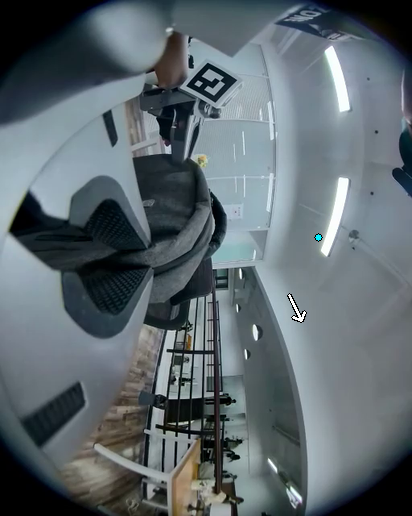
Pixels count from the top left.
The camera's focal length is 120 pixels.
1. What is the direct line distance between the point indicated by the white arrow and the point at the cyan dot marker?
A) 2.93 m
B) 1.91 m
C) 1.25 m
B)
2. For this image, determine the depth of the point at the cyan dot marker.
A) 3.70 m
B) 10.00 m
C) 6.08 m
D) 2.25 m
D)
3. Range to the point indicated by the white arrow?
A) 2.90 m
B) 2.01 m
B)
